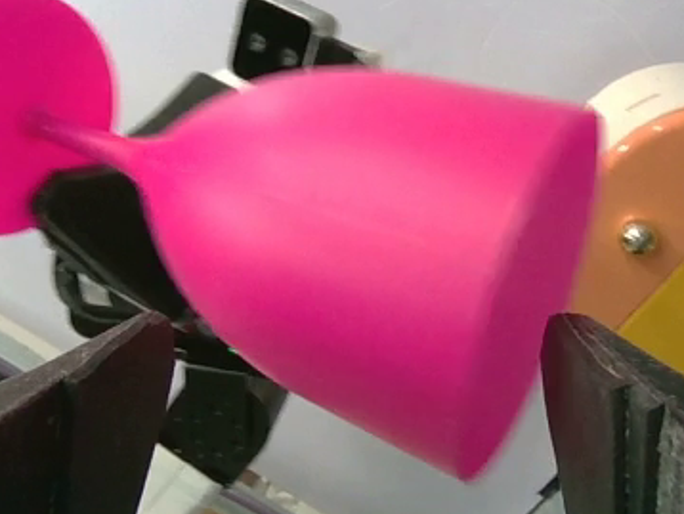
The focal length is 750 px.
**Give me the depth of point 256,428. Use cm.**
41.1

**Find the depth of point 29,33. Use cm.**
22.7

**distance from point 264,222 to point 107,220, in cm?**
12.3

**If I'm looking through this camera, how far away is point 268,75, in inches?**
14.1

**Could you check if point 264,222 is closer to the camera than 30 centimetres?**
Yep

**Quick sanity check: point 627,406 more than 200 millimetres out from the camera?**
Nope

